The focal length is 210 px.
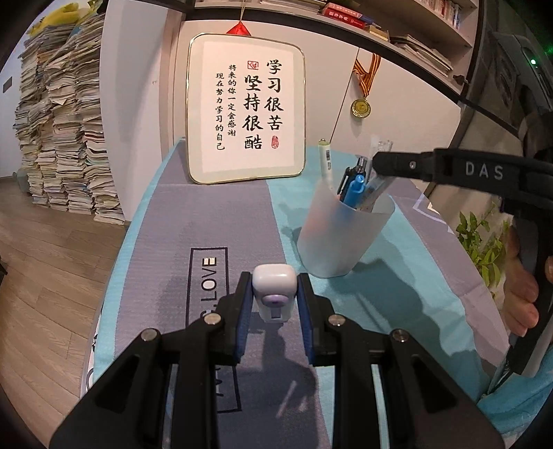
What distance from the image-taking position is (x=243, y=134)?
289mm

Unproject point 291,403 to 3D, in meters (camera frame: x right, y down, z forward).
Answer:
(0.011, 0.135, 0.118)

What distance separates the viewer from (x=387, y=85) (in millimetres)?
499

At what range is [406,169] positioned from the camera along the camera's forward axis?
120 mm

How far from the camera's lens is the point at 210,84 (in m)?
0.240

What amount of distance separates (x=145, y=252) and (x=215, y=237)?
8.0cm

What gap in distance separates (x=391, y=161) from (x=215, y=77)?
258mm

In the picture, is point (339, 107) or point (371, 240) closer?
point (371, 240)

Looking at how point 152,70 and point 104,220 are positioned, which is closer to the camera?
point 152,70

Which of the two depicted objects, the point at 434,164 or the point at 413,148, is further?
the point at 413,148

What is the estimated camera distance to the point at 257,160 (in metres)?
0.311

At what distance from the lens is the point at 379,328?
17.9 centimetres

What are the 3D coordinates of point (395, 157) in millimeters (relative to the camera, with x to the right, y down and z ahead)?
(83, -47, 126)

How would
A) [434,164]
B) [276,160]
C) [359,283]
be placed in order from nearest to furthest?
[434,164] → [359,283] → [276,160]

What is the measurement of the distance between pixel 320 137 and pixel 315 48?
29.4 centimetres

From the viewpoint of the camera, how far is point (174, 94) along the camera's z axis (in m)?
0.490

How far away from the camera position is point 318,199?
0.183m

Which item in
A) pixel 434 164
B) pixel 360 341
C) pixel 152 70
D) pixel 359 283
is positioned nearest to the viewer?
pixel 360 341

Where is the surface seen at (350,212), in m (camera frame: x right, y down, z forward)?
(0.056, -0.009, 0.156)

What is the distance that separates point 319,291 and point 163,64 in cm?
63.9

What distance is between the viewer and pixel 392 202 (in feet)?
0.576

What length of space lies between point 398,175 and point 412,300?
171mm
